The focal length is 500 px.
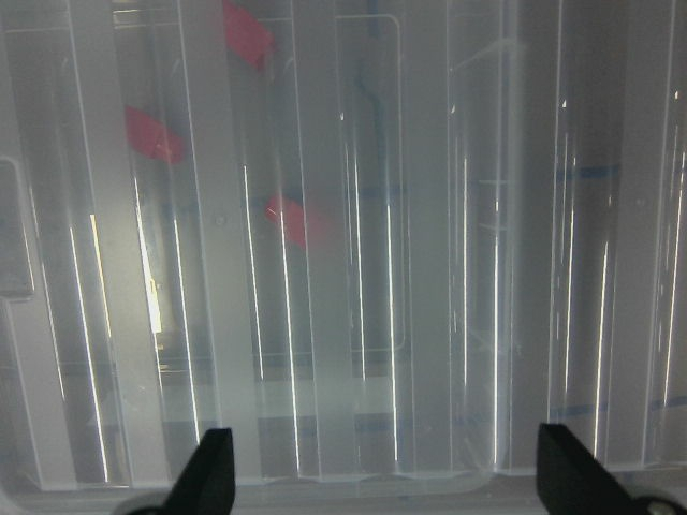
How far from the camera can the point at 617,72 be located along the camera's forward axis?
0.906 feet

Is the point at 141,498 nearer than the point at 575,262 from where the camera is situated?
No

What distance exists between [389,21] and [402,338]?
0.182m

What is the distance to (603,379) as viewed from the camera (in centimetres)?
31.0

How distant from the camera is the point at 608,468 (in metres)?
0.322

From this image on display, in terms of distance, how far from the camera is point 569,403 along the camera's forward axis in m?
0.313

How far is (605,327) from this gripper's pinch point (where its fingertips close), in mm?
206

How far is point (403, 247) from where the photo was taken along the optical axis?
29.5 cm

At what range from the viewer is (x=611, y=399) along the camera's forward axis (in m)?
0.313

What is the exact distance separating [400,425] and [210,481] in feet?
0.699

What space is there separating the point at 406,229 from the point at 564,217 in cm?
9.2

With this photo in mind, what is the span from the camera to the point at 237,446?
12.55 inches

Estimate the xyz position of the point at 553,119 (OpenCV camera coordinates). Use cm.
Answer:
(11.7, -7.8, 28.2)

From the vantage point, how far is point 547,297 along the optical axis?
0.985 feet

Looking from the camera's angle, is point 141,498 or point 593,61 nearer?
point 593,61

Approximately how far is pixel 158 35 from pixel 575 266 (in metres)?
0.271

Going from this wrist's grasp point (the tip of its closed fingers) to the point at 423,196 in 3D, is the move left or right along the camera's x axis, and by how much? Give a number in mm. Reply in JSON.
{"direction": "right", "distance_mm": 33}

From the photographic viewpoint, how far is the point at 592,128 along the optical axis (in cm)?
28.2

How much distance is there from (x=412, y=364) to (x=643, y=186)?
170 millimetres

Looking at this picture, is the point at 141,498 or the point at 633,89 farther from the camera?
the point at 141,498

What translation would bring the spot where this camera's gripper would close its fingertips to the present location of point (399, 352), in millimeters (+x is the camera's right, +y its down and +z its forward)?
(22, 1, 148)

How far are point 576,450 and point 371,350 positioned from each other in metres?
0.185

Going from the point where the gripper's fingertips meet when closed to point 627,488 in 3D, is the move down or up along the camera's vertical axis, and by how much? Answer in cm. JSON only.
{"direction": "down", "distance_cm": 9.3}

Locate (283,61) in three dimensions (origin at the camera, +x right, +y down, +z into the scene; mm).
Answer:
(-34, -108, 275)

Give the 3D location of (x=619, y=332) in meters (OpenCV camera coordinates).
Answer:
(0.167, 0.045, 0.304)
